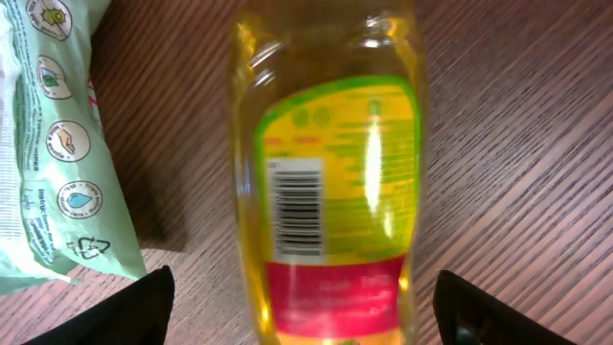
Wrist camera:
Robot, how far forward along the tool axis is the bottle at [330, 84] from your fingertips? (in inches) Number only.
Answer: 0.4
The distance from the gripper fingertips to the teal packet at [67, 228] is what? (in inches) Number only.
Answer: 3.2
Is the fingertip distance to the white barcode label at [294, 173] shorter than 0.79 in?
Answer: No.
